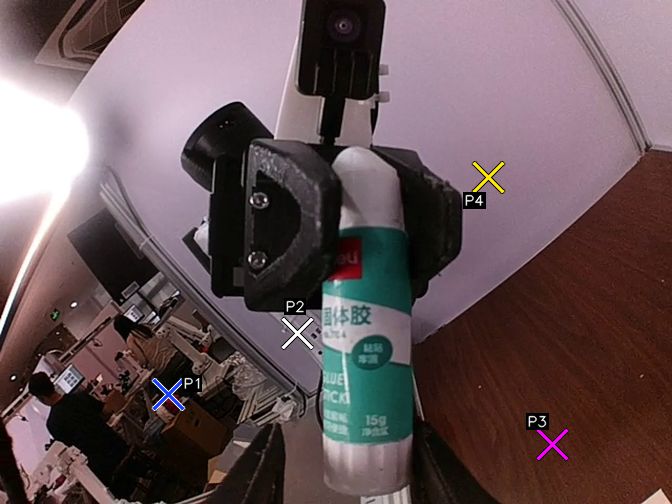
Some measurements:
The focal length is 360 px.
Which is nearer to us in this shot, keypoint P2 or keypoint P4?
keypoint P2

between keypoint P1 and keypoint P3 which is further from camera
keypoint P1

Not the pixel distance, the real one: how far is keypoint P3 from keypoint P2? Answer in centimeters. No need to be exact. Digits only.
38

